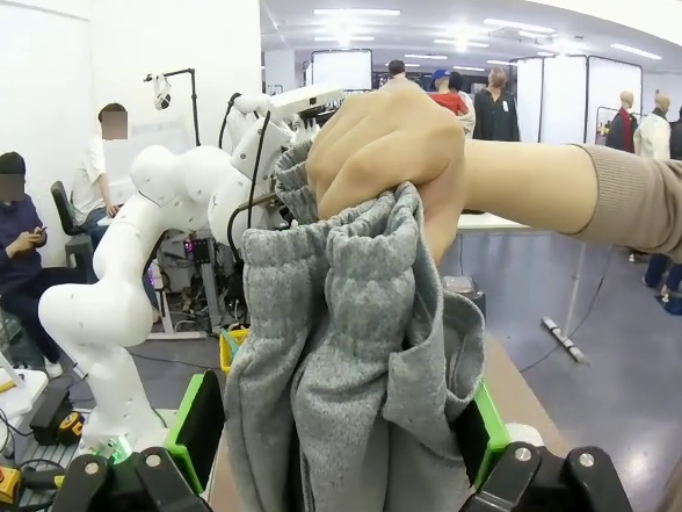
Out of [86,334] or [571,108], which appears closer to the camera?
[86,334]

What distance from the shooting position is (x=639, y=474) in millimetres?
1286

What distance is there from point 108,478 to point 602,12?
196.14 inches

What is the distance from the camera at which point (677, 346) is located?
2.038 meters

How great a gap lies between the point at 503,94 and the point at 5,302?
184.04 inches

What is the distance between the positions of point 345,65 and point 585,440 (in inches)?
209.58

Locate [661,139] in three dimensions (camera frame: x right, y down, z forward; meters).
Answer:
(2.637, -0.978, 2.671)

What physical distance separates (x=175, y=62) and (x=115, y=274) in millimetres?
3469

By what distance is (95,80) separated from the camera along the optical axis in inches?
131.78

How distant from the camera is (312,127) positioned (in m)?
0.416

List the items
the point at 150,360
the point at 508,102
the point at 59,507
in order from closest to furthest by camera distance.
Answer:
the point at 59,507
the point at 150,360
the point at 508,102

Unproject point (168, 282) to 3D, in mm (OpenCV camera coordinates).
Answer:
(-1201, 181, 2780)

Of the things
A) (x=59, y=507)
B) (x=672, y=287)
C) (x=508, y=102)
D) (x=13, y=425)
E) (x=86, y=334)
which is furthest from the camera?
(x=508, y=102)

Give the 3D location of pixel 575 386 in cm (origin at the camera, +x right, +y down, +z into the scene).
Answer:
(121.7, 66.6, 188.2)

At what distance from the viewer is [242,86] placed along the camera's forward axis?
351.4 centimetres

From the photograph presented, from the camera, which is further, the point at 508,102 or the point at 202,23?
the point at 508,102

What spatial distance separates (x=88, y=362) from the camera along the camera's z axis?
659mm

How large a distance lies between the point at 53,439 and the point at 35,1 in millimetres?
3595

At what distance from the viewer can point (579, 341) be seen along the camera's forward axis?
2.242m

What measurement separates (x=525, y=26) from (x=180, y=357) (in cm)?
535.5

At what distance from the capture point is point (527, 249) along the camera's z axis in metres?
3.673

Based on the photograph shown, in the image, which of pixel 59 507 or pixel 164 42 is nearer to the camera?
pixel 59 507

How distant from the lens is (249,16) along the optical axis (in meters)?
3.319
